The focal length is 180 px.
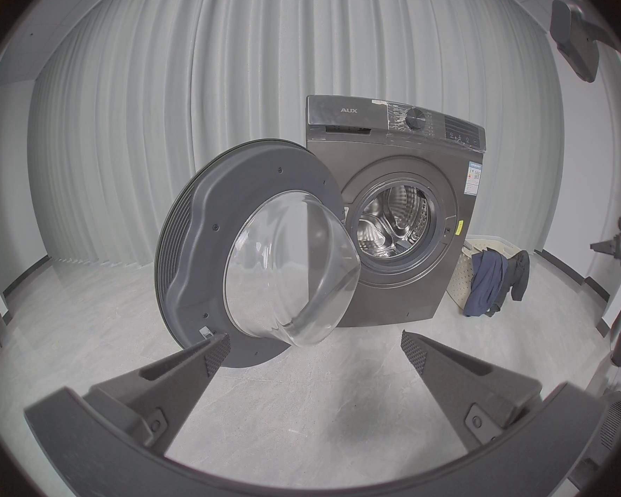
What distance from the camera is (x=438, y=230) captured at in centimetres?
54.2

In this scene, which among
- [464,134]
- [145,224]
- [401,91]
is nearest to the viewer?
[464,134]

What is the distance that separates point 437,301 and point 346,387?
0.52 m

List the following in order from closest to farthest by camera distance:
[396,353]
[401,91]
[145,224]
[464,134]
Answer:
[464,134], [396,353], [401,91], [145,224]

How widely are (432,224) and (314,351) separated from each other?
639mm

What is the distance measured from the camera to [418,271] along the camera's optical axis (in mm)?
604

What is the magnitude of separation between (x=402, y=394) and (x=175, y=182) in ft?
4.93

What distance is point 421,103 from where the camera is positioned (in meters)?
0.79

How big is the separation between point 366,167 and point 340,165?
2.92 inches

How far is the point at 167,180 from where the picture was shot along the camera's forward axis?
35.66 inches

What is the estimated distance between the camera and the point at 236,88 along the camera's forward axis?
2.402ft

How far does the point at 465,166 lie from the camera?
43.8cm

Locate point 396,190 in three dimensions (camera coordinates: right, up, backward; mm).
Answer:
(272, 184, -528)

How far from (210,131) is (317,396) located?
1326mm

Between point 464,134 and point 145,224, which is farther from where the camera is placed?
point 145,224

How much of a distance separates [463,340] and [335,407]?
641 mm

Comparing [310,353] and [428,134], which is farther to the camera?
[310,353]

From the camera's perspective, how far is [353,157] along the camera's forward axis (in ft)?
1.48

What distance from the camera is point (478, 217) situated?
108.3 centimetres

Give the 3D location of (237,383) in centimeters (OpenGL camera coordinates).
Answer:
(-25.6, -47.5, -52.7)

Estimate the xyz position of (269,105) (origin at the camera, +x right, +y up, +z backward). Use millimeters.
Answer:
(-217, 747, -786)

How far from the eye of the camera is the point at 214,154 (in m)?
0.91

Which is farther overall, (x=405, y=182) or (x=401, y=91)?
(x=401, y=91)
